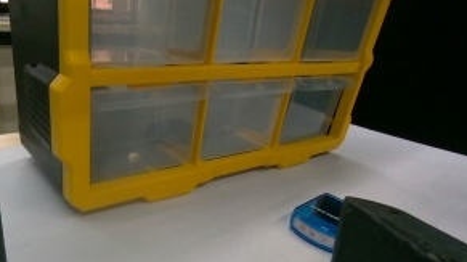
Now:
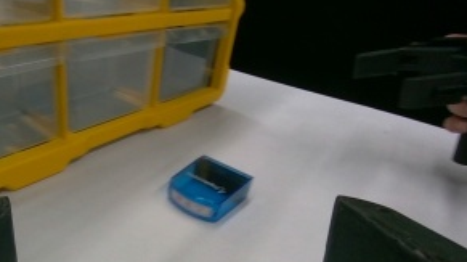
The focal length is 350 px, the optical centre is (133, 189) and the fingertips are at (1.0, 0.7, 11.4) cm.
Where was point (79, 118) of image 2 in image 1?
[208, 149]
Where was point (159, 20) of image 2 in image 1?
[291, 69]
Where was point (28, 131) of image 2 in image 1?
[163, 155]
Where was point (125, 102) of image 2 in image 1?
[246, 141]
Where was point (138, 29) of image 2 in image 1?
[271, 76]
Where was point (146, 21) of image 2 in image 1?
[279, 69]
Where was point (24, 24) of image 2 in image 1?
[184, 65]
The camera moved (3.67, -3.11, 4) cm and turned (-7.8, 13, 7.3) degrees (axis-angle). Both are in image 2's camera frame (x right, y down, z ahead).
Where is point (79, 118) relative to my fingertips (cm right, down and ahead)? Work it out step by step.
Same point in image 1: (208, 149)
Lens distortion: small
Corrected for the turn = (208, 149) rotated by (7.8, -13, -7.3) degrees = (120, 97)
Disparity in x = 120 - 79 = 41 px
Pixels from centre = 120 - 133 = -13 px
Depth = (focal length × move right - pixels from centre × move ahead) / disparity = (350 × 3.67 - (-13) × 4) / 41 = (1284.5 - (-52)) / 41 = 1336.5 / 41 = 32.6 cm
Right of the camera = (x - centre x) × depth / focal length = (79 - 133) × 32.6 / 350 = -5.0 cm
Down from the camera = (y - centre y) × depth / focal length = (118 - 189) × 32.6 / 350 = -6.6 cm
Offset = (right, down, depth) - fingertips = (-5.0, -6.6, 32.6) - (1.0, 0.7, 11.4) = (-6.0, -7.3, 21.2) cm
If I closed now, would that point be between the fingertips? no
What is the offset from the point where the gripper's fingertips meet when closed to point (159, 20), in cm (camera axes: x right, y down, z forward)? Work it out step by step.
Same point in image 1: (291, 69)
Lens distortion: small
Corrected for the turn = (291, 69) rotated by (7.8, -13, -7.3) degrees = (191, 9)
Disparity in x = 191 - 159 = 32 px
Pixels from centre = 191 - 133 = 58 px
Depth = (focal length × move right - pixels from centre × move ahead) / disparity = (350 × 3.67 - 58 × 4) / 32 = (1284.5 - 232) / 32 = 1052.5 / 32 = 32.9 cm
Right of the camera ≈ 2.5 cm
Down from the camera ≈ -16.0 cm
Offset = (right, down, depth) - fingertips = (2.5, -16.0, 32.9) - (1.0, 0.7, 11.4) = (1.5, -16.7, 21.5) cm
If I closed now, would that point be between the fingertips? no
